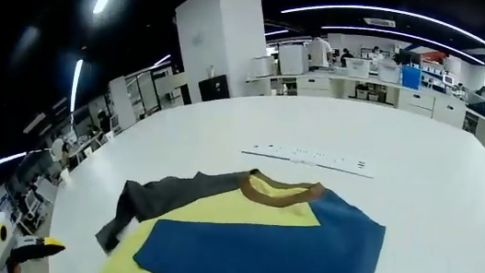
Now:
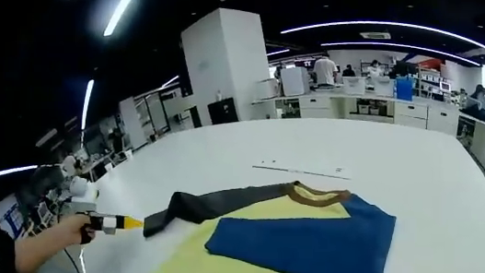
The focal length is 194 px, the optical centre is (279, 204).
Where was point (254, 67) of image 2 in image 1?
[250, 45]
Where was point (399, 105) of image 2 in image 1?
[404, 93]
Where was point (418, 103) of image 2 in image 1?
[424, 93]
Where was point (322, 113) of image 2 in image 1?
[320, 94]
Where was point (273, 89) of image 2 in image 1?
[269, 67]
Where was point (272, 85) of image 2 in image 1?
[269, 63]
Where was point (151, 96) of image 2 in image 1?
[142, 75]
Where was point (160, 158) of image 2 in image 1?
[138, 139]
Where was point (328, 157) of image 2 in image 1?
[340, 143]
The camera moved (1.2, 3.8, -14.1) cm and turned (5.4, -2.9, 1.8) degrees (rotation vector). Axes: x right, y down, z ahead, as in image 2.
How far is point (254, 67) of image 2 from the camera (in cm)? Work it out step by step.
Match in image 1: (250, 45)
Lens distortion: too large to triangulate
Estimated depth ≈ 255.1 cm
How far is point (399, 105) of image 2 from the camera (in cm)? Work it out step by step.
Match in image 1: (404, 93)
Lens distortion: too large to triangulate
Estimated depth ≈ 159.2 cm
